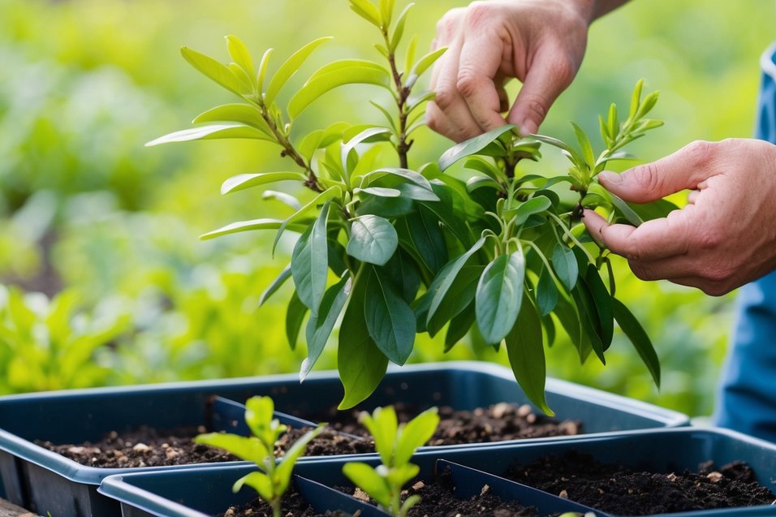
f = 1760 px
> How much length does the plant cutting at pixel [424, 216] have (cm)?
33.2
> What's the camera's distance to the plant cutting at pixel [424, 216] (cm)?
105.3
